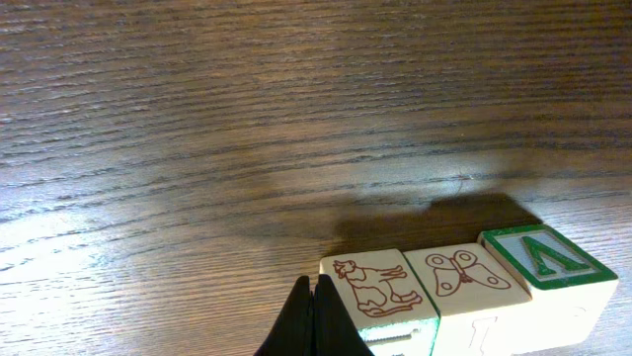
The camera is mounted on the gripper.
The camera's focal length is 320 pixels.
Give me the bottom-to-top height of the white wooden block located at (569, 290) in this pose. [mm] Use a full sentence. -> The white wooden block located at (569, 290) rises 31 millimeters from the work surface.
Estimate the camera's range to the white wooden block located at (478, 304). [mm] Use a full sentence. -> The estimated depth of the white wooden block located at (478, 304) from the camera is 95 millimeters.
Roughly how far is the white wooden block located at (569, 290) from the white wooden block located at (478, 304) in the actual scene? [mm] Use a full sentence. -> The white wooden block located at (569, 290) and the white wooden block located at (478, 304) are 29 millimeters apart.
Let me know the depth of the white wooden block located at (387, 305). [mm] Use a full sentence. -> From the look of it, the white wooden block located at (387, 305) is 94 millimeters from the camera.
